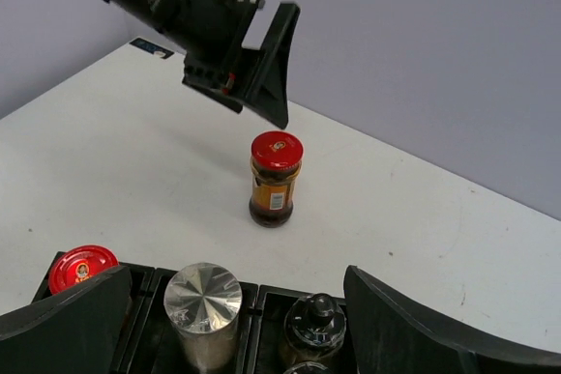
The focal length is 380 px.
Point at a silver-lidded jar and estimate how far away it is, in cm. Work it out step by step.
Position in the image: (203, 298)
Endpoints: (176, 330), (241, 301)
Size in pixels = √((241 − 176)² + (330 − 301)²) = 71 px
Real size ≈ 6.1 cm
Distance = focal length × real size / size in pixels = 380 × 6.1 / 71 = 32.6 cm
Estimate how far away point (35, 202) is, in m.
0.584
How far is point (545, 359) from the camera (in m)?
0.062
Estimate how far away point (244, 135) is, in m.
0.684
